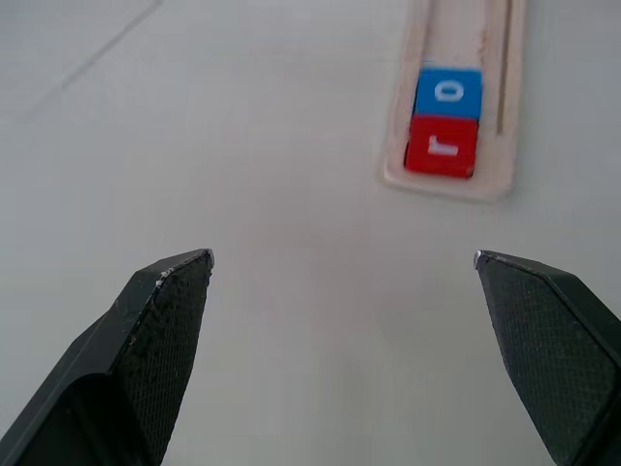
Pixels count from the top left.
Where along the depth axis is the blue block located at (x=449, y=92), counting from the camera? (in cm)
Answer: roughly 19.3cm
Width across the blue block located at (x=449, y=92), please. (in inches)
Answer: roughly 1.2in
